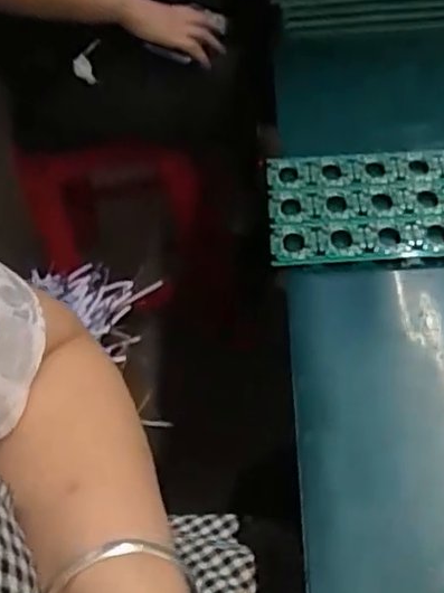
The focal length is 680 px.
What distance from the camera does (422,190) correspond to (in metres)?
0.519

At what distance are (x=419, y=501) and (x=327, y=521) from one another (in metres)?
0.052

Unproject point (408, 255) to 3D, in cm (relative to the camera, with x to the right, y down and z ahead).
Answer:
(13.3, -2.7, 47.7)

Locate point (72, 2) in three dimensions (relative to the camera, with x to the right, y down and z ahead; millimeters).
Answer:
(-184, -362, 902)

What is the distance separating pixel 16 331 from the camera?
324mm

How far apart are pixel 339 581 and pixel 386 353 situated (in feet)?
0.492

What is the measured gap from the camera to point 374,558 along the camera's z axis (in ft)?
1.081

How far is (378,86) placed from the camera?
28.63 inches

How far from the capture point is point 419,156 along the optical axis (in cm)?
55.1

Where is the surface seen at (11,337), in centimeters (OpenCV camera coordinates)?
(-9.5, 2.0, 31.9)

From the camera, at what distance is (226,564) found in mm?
433

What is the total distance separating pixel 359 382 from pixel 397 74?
16.78 inches

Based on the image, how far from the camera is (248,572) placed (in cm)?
42.8

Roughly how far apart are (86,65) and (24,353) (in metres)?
0.758

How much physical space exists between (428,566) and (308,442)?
9.4 cm

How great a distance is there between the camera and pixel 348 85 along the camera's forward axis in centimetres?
74.1

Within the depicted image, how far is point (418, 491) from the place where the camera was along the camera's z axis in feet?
1.171
